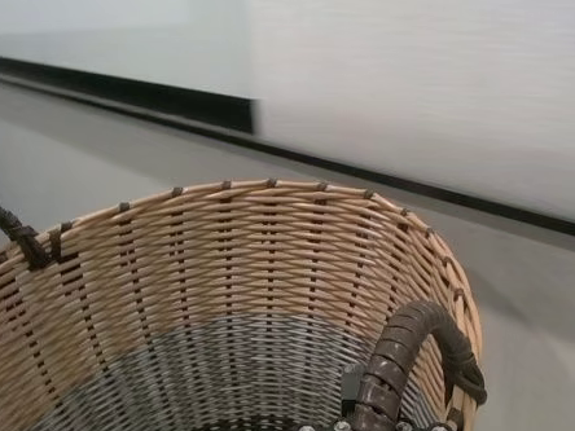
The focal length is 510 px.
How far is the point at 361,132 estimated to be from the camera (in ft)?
1.646

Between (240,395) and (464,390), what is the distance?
0.978 feet

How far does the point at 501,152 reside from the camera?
1.363 ft

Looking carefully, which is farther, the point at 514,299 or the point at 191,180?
the point at 191,180

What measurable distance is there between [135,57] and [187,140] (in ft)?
0.436

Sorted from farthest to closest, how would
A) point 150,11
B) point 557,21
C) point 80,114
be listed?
point 80,114, point 150,11, point 557,21

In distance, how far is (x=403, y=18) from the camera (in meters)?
0.436

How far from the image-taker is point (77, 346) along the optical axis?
1.230 ft

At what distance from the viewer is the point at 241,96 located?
1.949 feet

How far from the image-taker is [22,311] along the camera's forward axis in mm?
345

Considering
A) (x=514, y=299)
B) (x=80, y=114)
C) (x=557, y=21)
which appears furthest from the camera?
(x=80, y=114)

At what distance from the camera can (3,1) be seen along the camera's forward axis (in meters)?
0.911

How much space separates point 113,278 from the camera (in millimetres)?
386

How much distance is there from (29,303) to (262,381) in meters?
0.210

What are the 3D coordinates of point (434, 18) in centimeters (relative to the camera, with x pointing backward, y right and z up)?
(-41.8, 12.1, 16.2)

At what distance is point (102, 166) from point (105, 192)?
0.049m

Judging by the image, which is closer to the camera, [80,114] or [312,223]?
[312,223]

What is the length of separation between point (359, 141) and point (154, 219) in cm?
21.8

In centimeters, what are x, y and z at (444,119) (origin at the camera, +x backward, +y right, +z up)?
(-44.0, 13.8, 8.4)

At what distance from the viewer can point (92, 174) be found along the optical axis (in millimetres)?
917

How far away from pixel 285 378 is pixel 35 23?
0.728 meters

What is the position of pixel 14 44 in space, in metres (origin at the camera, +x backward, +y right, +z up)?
(-0.933, -0.466, 0.293)

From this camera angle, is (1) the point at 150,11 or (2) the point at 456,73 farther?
(1) the point at 150,11
